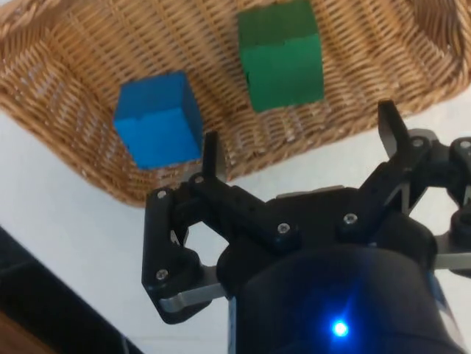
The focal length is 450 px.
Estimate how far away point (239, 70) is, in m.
0.339
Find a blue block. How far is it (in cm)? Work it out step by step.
Pixel: (160, 119)
Opposite edges: (147, 78), (168, 166)
Apparent size = sqrt((168 - 147)^2 + (166 - 78)^2) = 90 px
True size ≈ 6.6 cm
Depth = focal length * true size / apparent size = 450 * 6.6 / 90 = 33.0 cm
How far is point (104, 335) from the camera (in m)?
1.755
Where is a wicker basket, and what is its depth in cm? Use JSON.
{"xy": [66, 66], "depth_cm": 33.7}
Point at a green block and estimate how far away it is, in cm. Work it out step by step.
Pixel: (280, 54)
Opposite edges: (241, 62), (320, 48)
Apparent size = sqrt((320 - 241)^2 + (62 - 48)^2) = 80 px
True size ≈ 4.8 cm
Depth = focal length * true size / apparent size = 450 * 4.8 / 80 = 27.0 cm
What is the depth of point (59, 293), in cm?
163.9
